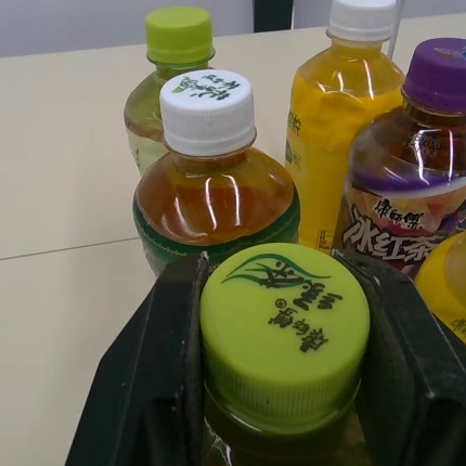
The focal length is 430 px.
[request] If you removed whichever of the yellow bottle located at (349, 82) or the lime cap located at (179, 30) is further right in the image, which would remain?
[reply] The lime cap.
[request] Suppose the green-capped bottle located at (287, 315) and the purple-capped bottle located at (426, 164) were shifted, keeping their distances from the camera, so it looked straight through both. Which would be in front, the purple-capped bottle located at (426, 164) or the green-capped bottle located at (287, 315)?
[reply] The green-capped bottle.
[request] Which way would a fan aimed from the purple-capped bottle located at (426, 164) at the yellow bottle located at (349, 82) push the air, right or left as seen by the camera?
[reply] Left.
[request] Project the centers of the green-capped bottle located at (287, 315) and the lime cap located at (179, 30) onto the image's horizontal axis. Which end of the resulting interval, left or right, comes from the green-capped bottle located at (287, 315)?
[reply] Right.
